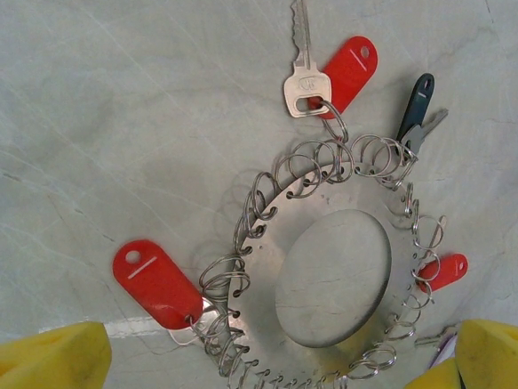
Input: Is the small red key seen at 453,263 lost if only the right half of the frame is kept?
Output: no
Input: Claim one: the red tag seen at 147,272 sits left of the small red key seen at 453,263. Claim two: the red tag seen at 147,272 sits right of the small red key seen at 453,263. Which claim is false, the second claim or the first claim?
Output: the second claim
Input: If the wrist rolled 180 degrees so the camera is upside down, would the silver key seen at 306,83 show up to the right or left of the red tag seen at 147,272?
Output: left
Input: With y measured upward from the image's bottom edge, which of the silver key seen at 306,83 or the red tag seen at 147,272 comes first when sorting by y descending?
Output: the silver key
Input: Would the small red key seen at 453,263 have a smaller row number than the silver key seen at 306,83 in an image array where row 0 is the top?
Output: no
